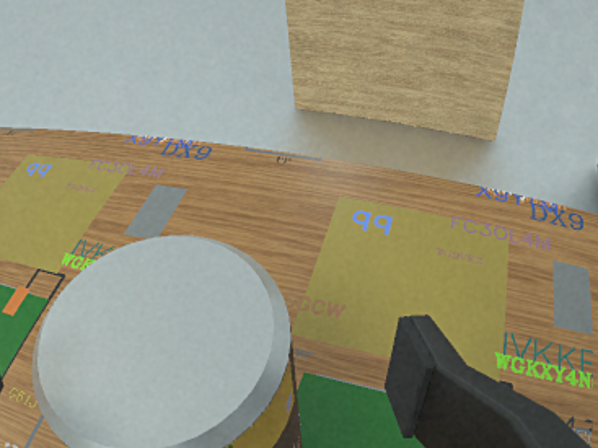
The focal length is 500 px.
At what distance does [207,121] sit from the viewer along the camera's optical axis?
1500 mm

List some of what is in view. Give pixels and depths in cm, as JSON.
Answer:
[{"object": "can", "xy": [173, 368], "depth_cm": 11.6}]

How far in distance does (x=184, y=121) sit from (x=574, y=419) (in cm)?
145.3

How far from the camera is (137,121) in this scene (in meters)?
1.535

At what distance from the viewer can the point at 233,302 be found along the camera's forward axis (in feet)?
0.423

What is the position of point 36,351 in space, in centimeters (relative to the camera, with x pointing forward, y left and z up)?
(12.1, 7.2, -3.4)

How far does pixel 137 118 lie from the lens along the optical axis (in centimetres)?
154.9

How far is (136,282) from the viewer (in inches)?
5.30

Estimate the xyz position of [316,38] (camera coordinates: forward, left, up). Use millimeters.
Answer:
(1311, -56, 511)

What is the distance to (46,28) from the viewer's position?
2272 mm

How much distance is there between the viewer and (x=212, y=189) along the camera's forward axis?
0.323 m

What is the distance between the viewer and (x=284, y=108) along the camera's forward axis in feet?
4.992
